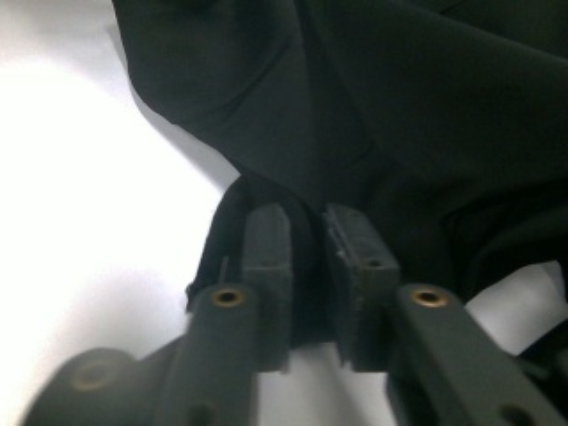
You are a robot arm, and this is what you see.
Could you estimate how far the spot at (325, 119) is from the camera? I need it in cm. 15.2
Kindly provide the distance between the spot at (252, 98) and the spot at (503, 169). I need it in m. 0.092
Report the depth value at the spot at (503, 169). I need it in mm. 128
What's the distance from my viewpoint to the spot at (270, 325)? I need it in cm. 7.0
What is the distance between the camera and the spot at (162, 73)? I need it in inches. 6.3
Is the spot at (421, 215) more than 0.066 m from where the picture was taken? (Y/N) Y
